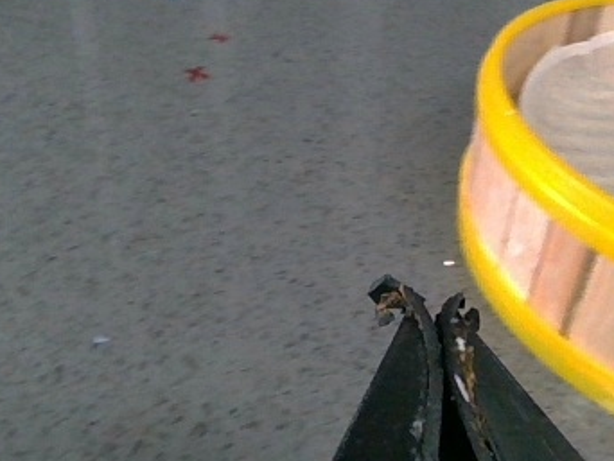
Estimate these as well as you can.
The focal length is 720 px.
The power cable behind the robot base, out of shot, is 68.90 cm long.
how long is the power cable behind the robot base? The power cable is 68.90 cm long.
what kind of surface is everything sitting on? A grey speckled surface
What's the distance from my viewpoint to the grey speckled table at (54, 192)? Answer in centimetres. Close to 30.1 centimetres.
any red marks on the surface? Yes, there are two small red marks near the top left.
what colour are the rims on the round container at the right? Bright yellow
whats closer to the camera the point at (83, 90) or the point at (128, 0) The point at (83, 90).
